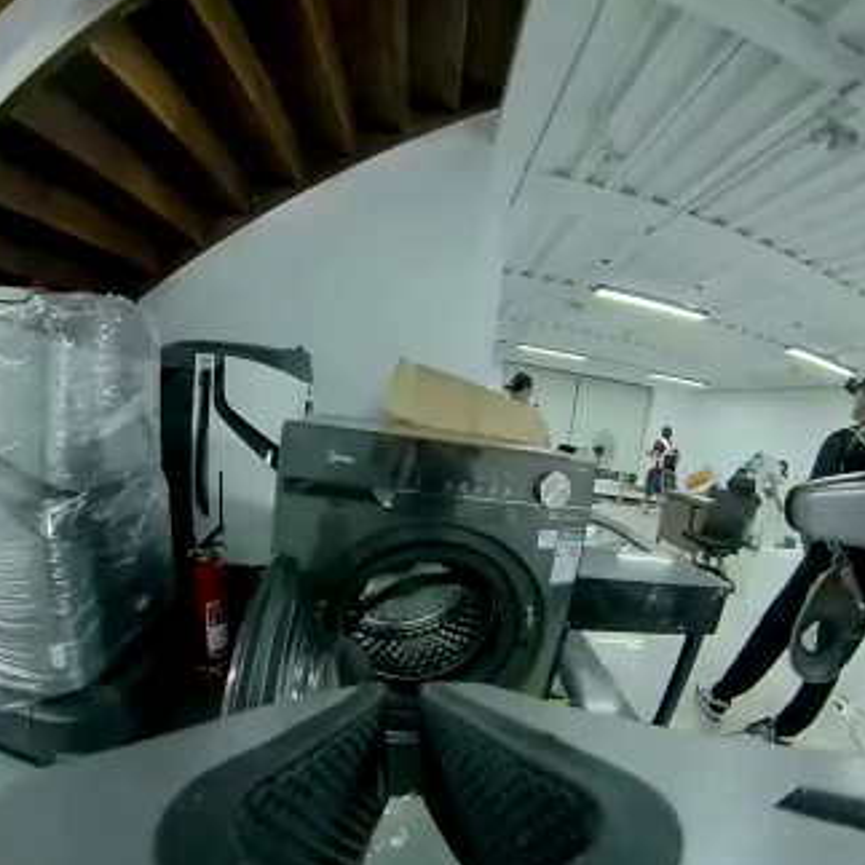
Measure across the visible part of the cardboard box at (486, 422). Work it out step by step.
Physical size ≈ 57.8 cm
Opposite edges: (388, 390), (551, 444)
Size in the image = √((551 − 388)² + (444 − 390)²) = 172 px
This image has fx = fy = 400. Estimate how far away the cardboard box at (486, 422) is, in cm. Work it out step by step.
Depth = focal length × physical size / size in the image = 400 × 57.8 / 172 = 134.4 cm
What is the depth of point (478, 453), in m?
0.676
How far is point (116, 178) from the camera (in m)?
0.990
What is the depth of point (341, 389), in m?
1.828
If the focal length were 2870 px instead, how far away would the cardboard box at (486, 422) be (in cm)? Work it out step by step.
Depth = focal length × physical size / size in the image = 2870 × 57.8 / 172 = 964.5 cm
